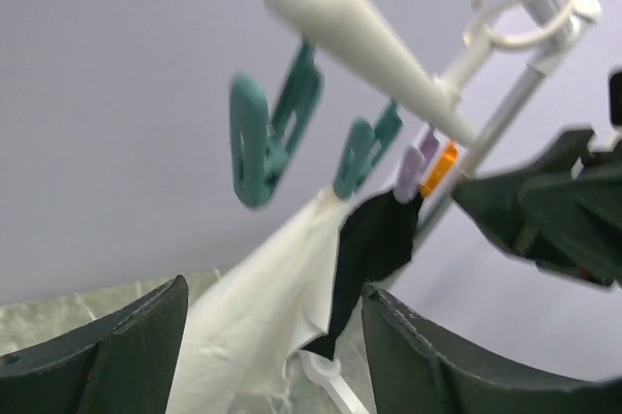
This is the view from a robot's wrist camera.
Is the tool tip left of the purple peg at (412,170)?

Yes.

Point to the black garment, then give the depth in meters.

(373,251), 0.404m

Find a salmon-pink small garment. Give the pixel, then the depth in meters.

No salmon-pink small garment in this image.

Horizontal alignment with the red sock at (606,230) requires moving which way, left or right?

Not found.

